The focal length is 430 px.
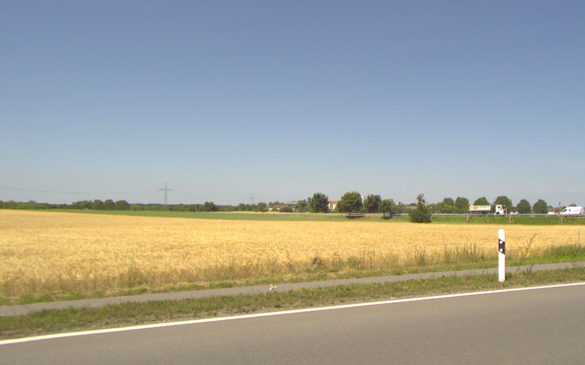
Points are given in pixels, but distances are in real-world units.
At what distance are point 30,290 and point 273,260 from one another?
6.63 m

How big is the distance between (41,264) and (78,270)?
1734mm

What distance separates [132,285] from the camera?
469 inches

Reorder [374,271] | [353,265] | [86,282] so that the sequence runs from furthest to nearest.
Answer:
[353,265]
[374,271]
[86,282]

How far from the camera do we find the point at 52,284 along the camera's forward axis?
12140 mm

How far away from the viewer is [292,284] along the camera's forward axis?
38.7 ft

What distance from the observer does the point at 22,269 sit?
12.3m

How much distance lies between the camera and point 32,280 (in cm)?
1201

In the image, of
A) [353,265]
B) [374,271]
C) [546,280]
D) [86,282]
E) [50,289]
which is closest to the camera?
[546,280]

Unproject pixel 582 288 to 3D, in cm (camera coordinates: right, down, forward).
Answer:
(514, 181, 713)

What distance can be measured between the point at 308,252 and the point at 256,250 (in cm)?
184

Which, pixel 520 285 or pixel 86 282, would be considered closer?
pixel 520 285

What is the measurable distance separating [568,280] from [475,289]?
2.49 metres

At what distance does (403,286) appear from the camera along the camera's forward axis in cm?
736

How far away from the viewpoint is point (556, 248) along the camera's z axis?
18240 mm

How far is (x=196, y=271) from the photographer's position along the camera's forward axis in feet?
44.4

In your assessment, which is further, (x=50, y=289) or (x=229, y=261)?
(x=229, y=261)

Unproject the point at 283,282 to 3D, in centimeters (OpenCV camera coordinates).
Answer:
(-22, 272, 1211)

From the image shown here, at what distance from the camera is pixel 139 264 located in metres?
13.4

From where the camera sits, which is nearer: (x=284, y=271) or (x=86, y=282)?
(x=86, y=282)

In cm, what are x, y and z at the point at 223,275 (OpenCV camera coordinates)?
(-215, 283, 1370)

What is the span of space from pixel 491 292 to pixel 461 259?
10.1 m

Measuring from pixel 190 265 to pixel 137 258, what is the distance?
172 cm
